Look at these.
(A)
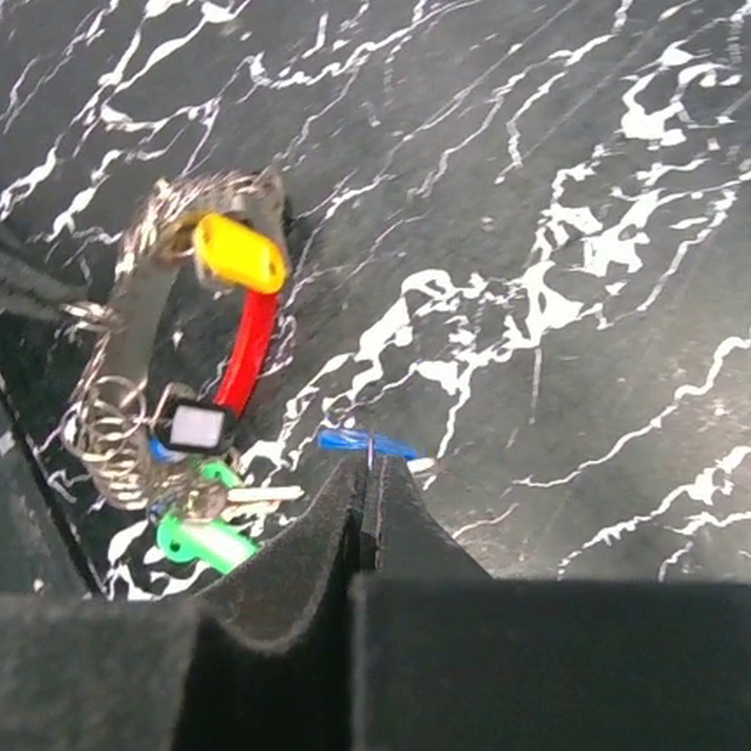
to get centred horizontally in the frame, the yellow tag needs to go right.
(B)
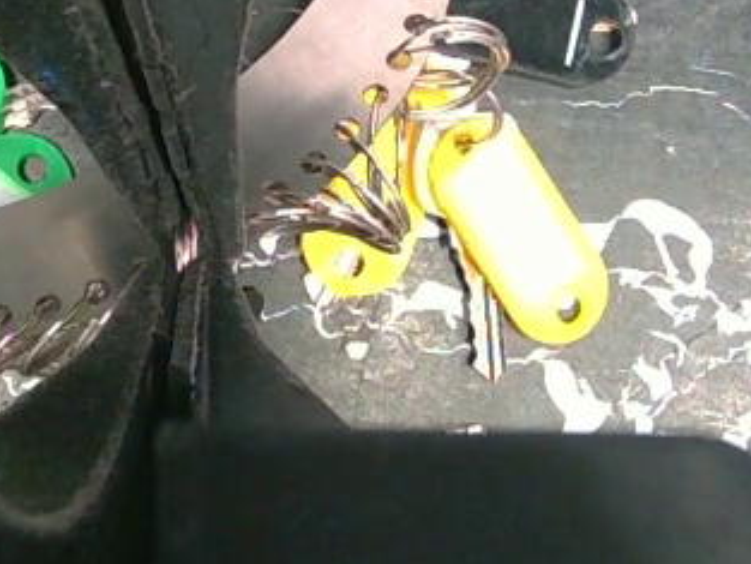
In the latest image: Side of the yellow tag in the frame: right.
